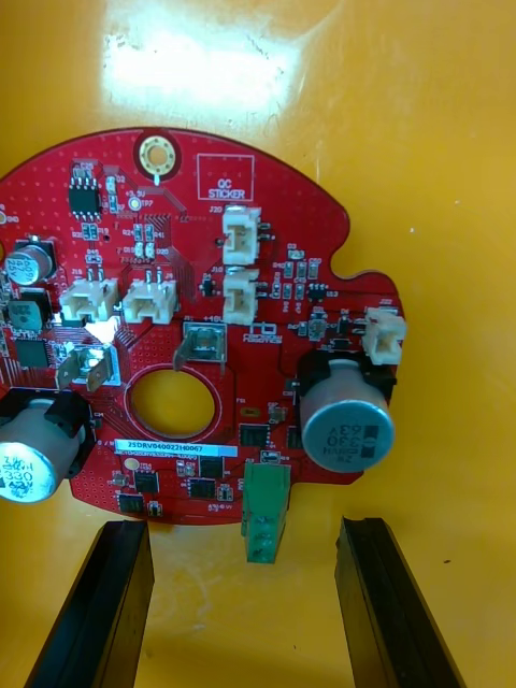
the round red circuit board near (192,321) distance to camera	81 millimeters
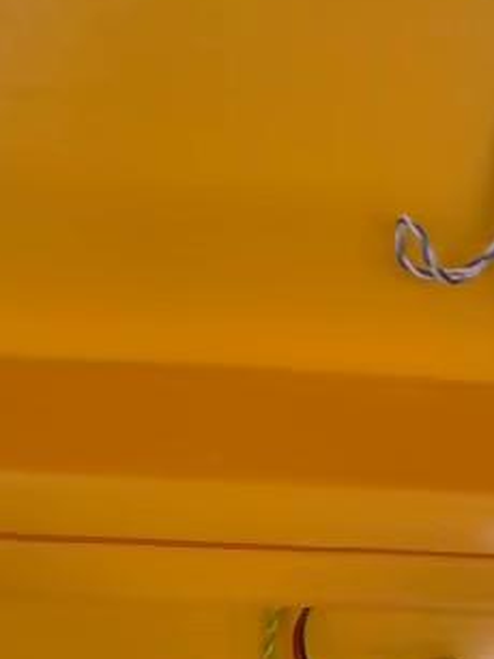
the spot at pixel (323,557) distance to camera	186 millimeters
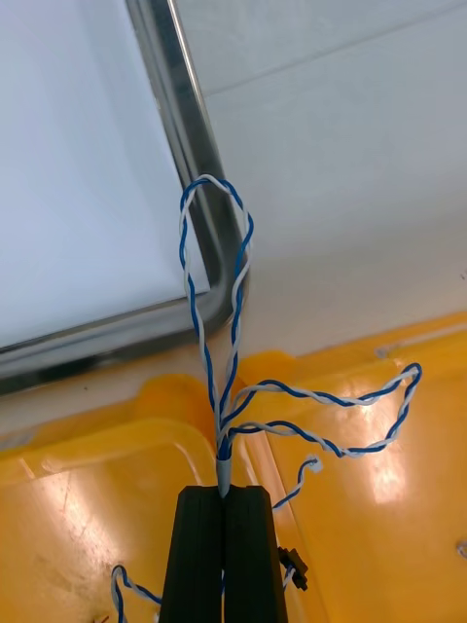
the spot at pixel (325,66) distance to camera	200 millimeters
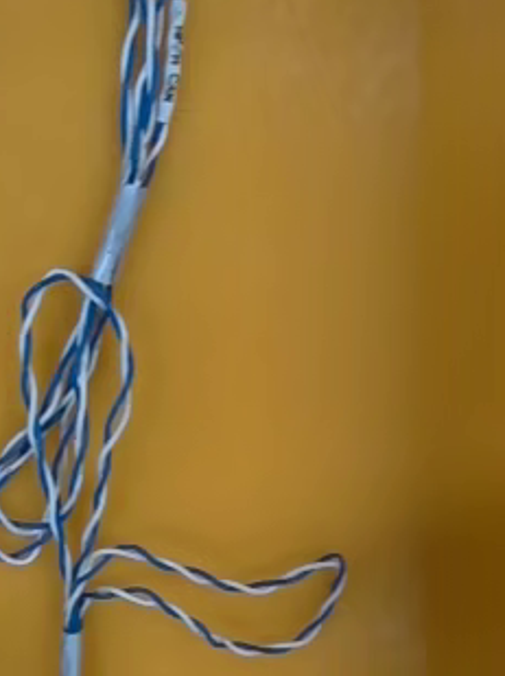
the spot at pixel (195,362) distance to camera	167 millimeters
